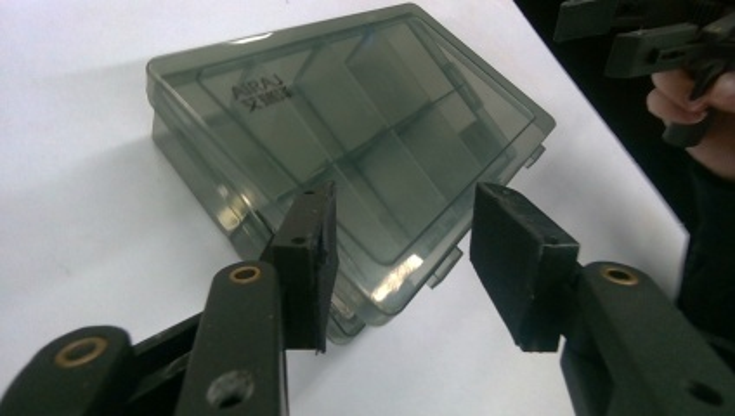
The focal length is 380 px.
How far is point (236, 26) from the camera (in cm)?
23.5
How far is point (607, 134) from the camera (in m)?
0.49
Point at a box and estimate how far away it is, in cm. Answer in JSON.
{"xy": [347, 148], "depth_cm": 19.6}
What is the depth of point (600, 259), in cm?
36.2
